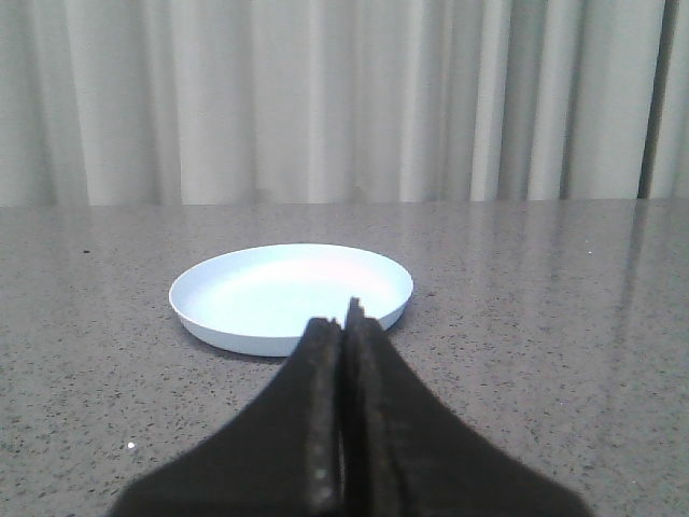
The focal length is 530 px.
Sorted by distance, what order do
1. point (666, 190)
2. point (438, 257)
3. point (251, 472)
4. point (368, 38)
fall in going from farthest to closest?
1. point (666, 190)
2. point (368, 38)
3. point (438, 257)
4. point (251, 472)

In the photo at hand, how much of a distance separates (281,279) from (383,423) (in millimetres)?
399

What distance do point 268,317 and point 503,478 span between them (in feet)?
1.133

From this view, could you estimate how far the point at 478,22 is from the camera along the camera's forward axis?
2.333ft

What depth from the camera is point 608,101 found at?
0.753 meters

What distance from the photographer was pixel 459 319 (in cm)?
39.2

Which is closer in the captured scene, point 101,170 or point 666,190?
point 101,170

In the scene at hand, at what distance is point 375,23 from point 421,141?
16.8 cm

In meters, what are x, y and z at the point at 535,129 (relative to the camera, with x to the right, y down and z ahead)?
(0.272, -0.150, 0.759)

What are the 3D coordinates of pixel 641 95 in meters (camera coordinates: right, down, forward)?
(0.409, -0.193, 0.737)

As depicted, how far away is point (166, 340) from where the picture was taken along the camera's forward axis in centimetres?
36.4

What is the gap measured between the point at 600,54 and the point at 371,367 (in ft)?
2.572

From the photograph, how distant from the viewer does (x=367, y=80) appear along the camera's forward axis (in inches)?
28.63

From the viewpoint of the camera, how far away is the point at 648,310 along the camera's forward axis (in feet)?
1.321

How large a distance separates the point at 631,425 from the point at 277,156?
1.883 feet

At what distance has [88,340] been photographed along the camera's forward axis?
0.364m

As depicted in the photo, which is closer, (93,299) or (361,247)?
(93,299)

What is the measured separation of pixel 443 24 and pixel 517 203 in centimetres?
26.7

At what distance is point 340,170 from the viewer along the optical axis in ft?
2.467

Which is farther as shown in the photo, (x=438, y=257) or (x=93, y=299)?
(x=438, y=257)

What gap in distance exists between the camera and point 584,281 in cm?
46.1

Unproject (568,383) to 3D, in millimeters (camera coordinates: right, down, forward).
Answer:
(130, 87, 309)

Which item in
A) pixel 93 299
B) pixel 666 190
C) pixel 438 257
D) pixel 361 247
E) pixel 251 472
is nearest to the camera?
pixel 251 472
